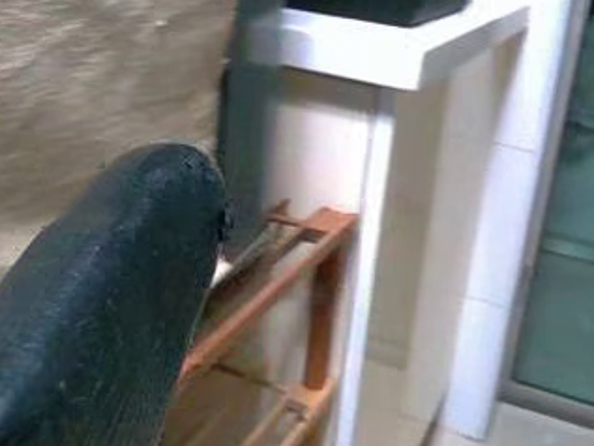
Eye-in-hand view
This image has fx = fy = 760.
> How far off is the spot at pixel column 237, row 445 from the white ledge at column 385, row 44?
About 361 mm
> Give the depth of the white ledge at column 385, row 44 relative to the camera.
About 614 mm
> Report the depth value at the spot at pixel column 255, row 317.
About 532 mm
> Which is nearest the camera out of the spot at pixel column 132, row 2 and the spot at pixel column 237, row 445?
The spot at pixel column 132, row 2
